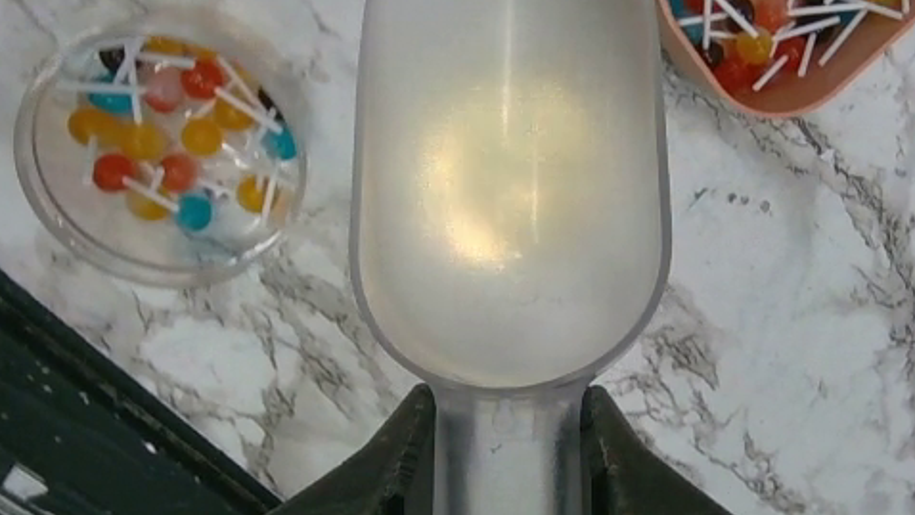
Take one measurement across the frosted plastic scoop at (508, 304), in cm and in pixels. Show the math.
True size ≈ 5.0 cm
Edge pixels: (362, 304), (653, 304)
Size in pixels = 653 − 362 = 291 px
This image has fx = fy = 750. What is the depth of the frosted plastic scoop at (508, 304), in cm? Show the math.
Distance from the camera = focal length × true size ÷ size in pixels = 750 × 5.0 ÷ 291 = 12.9 cm
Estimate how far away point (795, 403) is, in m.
0.421
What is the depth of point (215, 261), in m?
0.307
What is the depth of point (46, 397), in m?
0.315
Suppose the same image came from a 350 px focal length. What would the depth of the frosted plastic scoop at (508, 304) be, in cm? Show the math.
Distance from the camera = focal length × true size ÷ size in pixels = 350 × 5.0 ÷ 291 = 6.0 cm
